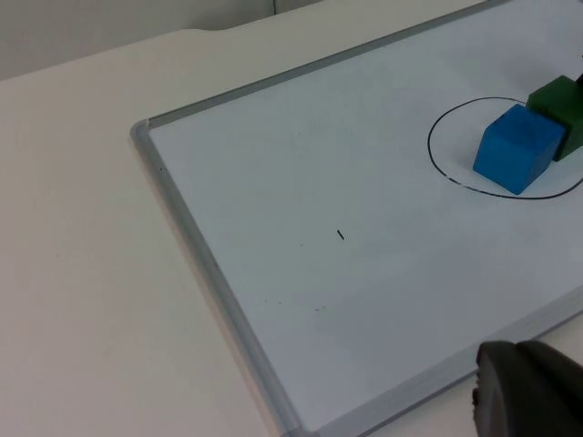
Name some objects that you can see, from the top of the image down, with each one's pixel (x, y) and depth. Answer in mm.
blue cube: [521, 144], 475 mm
whiteboard: [359, 282], 455 mm

